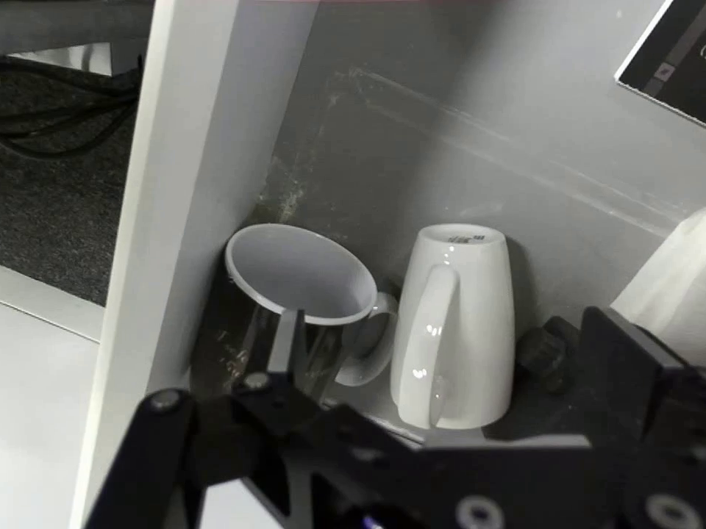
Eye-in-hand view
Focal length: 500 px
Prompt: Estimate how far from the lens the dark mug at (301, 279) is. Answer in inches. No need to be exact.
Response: ~12 in.

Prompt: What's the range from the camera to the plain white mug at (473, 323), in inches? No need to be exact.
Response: ~10 in.

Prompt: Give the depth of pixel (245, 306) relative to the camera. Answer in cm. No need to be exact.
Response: ~25 cm.

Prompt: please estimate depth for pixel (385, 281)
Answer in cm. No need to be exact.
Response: ~32 cm.

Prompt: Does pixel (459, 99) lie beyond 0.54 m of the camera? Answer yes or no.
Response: No.

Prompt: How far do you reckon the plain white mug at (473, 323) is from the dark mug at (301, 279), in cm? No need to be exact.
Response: ~10 cm.

